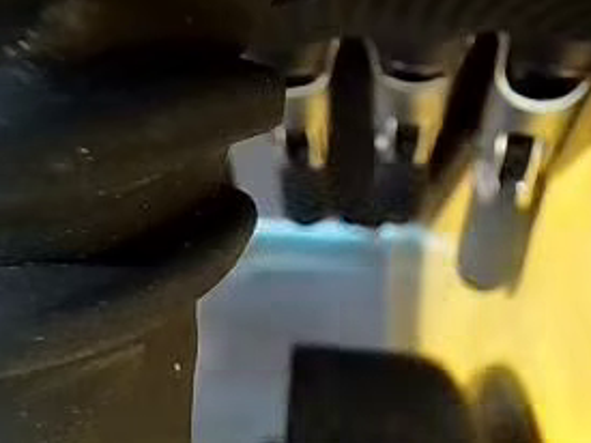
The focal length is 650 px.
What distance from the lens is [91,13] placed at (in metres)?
0.047

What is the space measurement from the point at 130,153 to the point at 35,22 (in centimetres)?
1.1

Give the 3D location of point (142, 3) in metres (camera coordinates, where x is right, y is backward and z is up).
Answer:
(-0.011, -0.050, 0.016)

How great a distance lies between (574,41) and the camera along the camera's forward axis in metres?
0.107

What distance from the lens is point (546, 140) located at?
5.21 inches

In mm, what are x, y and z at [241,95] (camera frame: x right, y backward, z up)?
(-5, -63, 12)

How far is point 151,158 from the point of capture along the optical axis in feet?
0.180

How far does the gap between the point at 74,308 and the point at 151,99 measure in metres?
0.019

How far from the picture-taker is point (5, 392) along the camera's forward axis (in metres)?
0.058

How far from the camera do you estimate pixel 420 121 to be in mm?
136

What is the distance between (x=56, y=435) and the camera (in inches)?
2.43

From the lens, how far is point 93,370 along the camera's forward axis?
0.204 ft

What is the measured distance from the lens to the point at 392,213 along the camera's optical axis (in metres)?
0.171

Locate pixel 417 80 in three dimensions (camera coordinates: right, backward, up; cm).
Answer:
(2.3, -12.2, 2.6)
